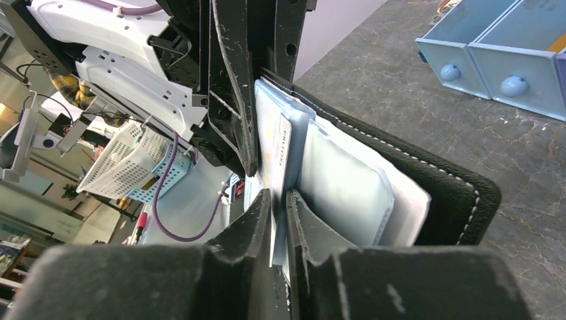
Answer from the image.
Q1. If something struck the black folding leather card holder at (x=440, y=187) on its right as seen in the photo, would the black folding leather card holder at (x=440, y=187) move toward the edge or the middle of the frame?
A1. The middle.

Q2. Which side edge, right or left, would the black folding leather card holder at (x=440, y=187) leave the frame through if it took the longest horizontal path out?
A2. Left.

